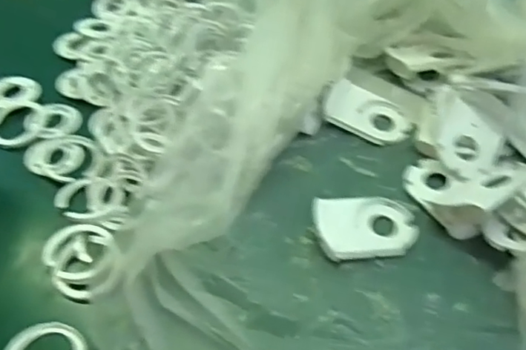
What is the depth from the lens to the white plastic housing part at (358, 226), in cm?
46.3
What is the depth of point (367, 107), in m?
0.54
